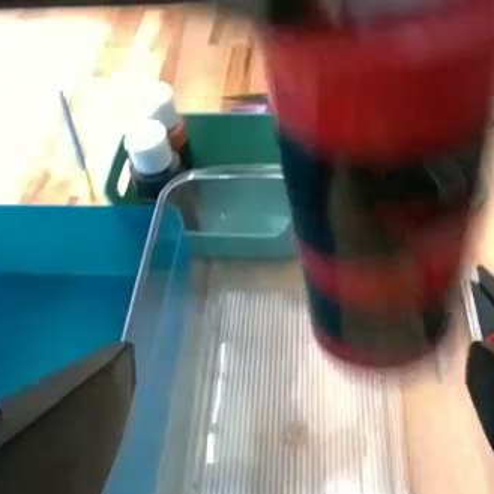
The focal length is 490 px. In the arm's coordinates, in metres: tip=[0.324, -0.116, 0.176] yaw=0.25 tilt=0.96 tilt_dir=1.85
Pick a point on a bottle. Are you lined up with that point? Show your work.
Bottle: at (391, 195)
Going straight down, the gripper lands at: (304, 359)
Gap right in the picture ~ 0.012 m
Gap up in the picture ~ 0.002 m
Picture right, in the arm's axes = (cos(yaw), sin(yaw)) = (cos(0.25), sin(0.25)) = (0.969, 0.247)
Picture up, in the arm's axes = (-sin(yaw), cos(yaw)) = (-0.247, 0.969)
Move = gap right * picture right + gap up * picture up = 0.012 * (0.969, 0.247) + 0.002 * (-0.247, 0.969) = (0.011, 0.005) m
Goal = tip + move = (0.324, -0.116) + (0.011, 0.005) = (0.335, -0.111) m
Length of the move = sqrt(0.011**2 + 0.005**2) = 0.012 m
Lined up (within 0.02 m)? 0.012 < 0.02, so yes
